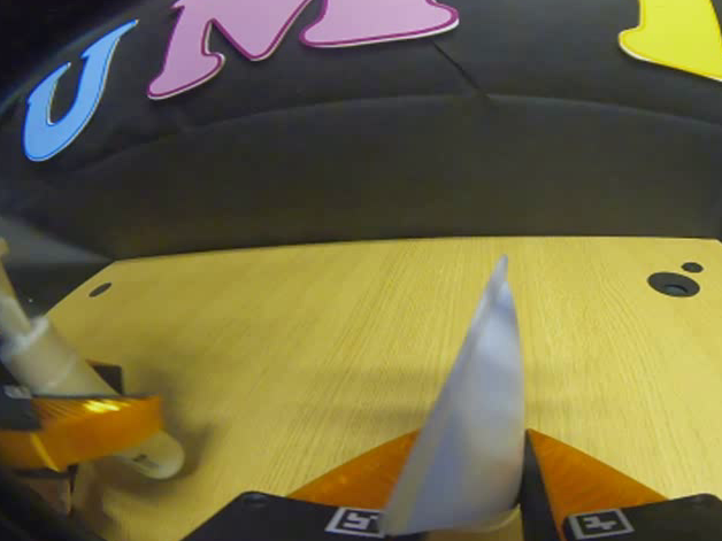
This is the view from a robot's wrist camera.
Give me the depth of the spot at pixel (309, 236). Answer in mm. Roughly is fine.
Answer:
502 mm
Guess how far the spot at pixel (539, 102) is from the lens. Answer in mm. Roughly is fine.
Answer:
281 mm
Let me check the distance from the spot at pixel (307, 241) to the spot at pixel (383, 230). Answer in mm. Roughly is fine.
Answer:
121 mm
